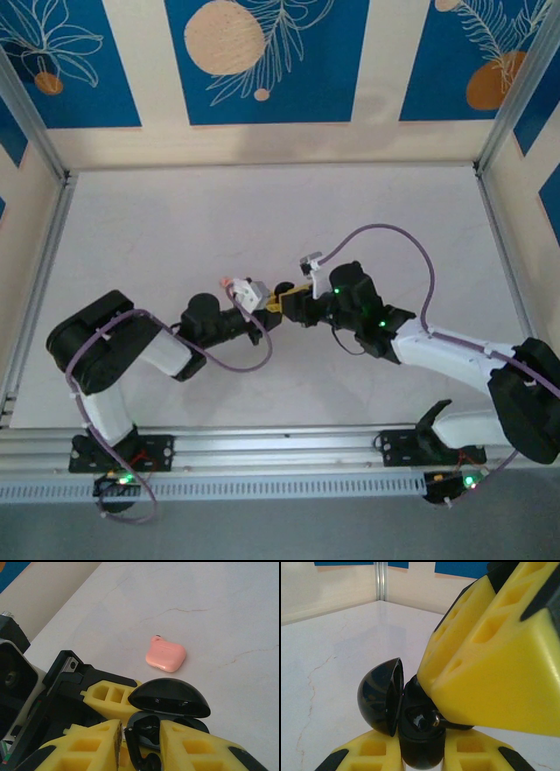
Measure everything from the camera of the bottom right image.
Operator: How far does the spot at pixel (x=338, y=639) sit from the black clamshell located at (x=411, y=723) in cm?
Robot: 38.8
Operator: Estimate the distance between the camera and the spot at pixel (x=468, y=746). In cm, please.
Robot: 6.8
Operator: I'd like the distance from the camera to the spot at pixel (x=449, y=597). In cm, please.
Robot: 64.2
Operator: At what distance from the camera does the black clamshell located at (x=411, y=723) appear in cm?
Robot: 7.1
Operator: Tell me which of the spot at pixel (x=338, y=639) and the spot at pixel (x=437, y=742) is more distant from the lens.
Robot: spot at pixel (x=338, y=639)
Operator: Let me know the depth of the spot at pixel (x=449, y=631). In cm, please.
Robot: 8.0
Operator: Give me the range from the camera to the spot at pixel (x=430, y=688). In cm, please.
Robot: 7.6
